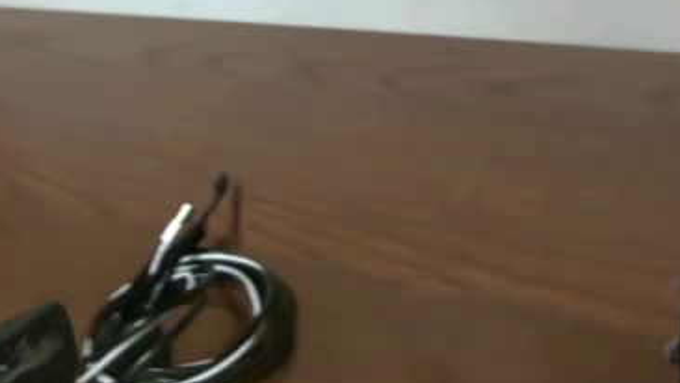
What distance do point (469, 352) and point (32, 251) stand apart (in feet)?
0.985

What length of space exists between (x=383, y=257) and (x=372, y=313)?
0.144ft

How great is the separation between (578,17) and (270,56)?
1.027 ft

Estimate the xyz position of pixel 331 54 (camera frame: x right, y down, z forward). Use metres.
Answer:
(-0.008, -0.142, 0.620)

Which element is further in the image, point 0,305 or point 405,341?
point 0,305

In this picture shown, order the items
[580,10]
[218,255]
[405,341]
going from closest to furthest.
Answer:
[405,341] < [218,255] < [580,10]

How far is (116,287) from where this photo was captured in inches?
15.16

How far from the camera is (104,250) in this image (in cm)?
41.5

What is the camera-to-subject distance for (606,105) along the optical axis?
479 mm

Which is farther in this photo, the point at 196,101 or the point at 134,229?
the point at 196,101

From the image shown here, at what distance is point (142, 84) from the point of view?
61.8cm

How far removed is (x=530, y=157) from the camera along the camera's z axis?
437 millimetres

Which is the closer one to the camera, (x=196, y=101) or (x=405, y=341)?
(x=405, y=341)

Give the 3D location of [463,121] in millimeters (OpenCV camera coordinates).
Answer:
(101, -57, 486)

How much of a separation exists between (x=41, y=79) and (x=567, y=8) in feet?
1.824

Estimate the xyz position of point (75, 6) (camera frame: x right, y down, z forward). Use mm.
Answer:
(-366, -256, 831)

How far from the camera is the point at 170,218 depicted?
0.433m

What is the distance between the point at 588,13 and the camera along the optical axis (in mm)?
550

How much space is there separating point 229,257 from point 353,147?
0.150 meters

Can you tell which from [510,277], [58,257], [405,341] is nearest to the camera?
[405,341]

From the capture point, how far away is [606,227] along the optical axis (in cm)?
36.8

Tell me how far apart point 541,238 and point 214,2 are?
0.522 metres

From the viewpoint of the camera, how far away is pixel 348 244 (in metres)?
0.388
